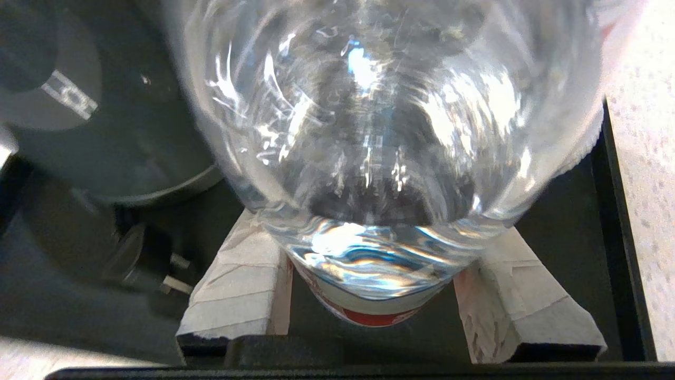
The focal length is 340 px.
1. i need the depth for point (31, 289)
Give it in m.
0.206 m.
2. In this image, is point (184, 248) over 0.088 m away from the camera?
Yes.
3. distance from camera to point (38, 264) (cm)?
21.1 cm.
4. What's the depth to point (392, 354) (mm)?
176 mm.
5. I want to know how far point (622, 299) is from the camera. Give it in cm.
16.8 cm.
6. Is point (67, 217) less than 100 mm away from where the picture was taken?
No.
